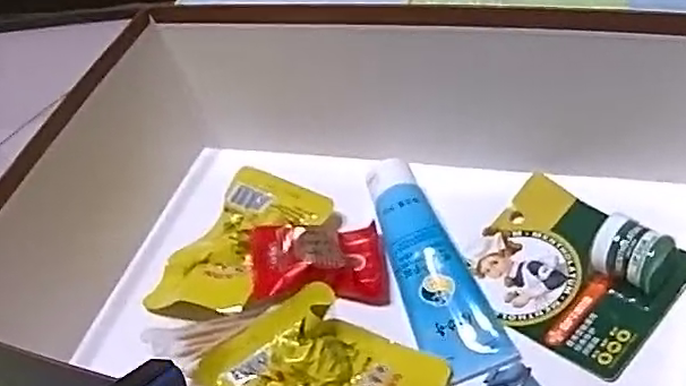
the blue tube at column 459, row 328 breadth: 4 centimetres
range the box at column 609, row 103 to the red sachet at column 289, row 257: 20 centimetres
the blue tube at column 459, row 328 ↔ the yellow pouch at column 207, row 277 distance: 15 centimetres
